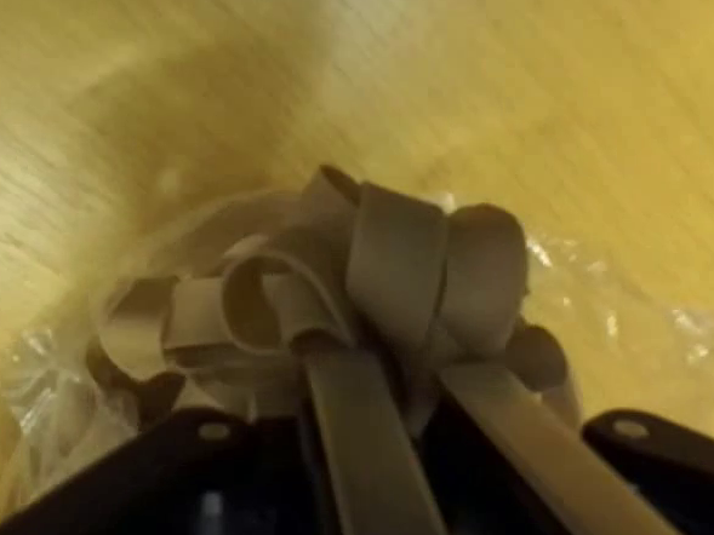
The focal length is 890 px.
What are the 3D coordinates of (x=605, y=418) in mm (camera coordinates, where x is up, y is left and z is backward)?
(-21, -35, -136)

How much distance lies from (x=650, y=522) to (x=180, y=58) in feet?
0.509

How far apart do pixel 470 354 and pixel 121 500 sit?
0.063 meters

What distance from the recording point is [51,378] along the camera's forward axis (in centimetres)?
25.2

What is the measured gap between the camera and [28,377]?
0.819ft

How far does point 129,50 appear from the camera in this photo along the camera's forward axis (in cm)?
20.9

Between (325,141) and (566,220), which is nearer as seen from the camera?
(325,141)

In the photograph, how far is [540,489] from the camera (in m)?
0.107

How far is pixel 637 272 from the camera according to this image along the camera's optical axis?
0.930 ft

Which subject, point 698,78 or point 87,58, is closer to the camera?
point 87,58

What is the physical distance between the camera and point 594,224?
270 millimetres

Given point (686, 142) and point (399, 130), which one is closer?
point (399, 130)

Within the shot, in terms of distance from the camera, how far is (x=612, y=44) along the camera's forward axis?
0.241 metres

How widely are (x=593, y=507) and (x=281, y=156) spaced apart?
0.148 meters

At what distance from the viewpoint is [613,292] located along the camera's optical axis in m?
0.285

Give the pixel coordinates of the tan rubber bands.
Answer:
[395, 271]

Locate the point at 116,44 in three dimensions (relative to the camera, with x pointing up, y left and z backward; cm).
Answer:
(5.4, 5.8, -20.7)

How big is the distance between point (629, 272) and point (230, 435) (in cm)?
19.3
